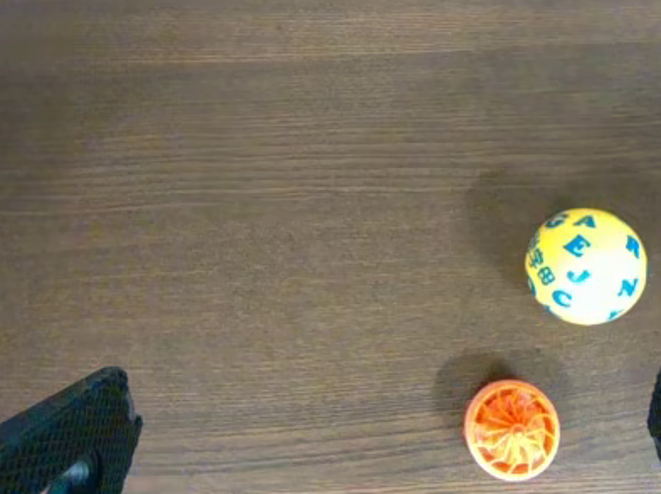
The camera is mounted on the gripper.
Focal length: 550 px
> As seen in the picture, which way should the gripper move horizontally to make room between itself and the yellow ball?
left
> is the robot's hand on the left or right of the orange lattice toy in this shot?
left
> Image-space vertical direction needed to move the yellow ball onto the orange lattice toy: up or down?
down
